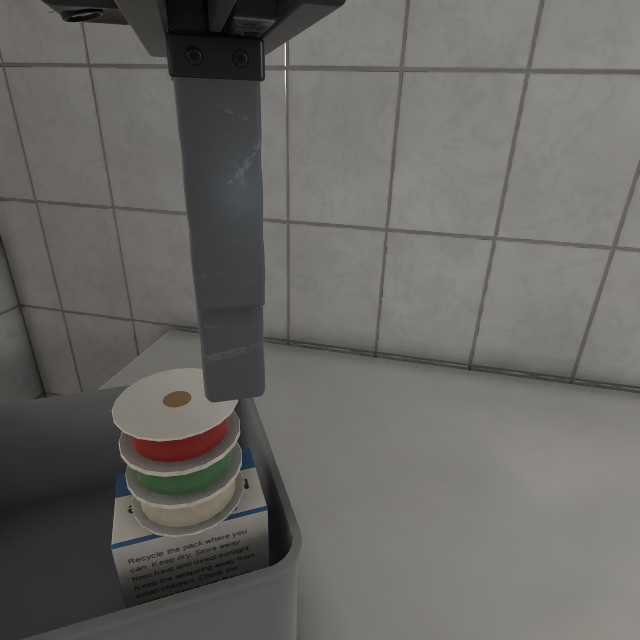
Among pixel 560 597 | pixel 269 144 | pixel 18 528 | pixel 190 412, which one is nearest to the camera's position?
pixel 190 412

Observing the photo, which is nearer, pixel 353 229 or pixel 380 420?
pixel 380 420

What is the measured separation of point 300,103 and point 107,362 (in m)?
0.601

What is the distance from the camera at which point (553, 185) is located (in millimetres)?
566

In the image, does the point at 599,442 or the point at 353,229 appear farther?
the point at 353,229

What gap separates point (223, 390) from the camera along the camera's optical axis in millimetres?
181

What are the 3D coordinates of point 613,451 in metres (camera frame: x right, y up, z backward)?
(0.350, -0.157, -0.531)

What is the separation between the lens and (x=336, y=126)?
1.953 ft

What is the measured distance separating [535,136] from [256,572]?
561 mm

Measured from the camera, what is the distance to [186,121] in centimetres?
13.4

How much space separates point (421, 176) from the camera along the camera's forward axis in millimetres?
597

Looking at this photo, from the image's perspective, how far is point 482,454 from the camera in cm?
52.1

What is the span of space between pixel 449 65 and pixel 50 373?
2.969 ft

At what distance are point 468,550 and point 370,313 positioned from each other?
0.369 m

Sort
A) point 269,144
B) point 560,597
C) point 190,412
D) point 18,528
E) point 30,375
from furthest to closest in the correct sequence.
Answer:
point 30,375
point 269,144
point 18,528
point 560,597
point 190,412

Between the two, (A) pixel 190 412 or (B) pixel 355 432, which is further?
(B) pixel 355 432

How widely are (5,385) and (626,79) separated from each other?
1.081m

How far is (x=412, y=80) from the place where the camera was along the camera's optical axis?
0.554 meters

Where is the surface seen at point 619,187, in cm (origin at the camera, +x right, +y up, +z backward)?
(37.1, 16.4, -55.1)

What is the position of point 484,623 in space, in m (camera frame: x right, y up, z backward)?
(0.129, -0.237, -0.348)

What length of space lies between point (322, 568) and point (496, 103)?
0.548 meters

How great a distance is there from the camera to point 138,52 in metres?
0.613

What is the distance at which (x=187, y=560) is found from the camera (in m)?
0.272
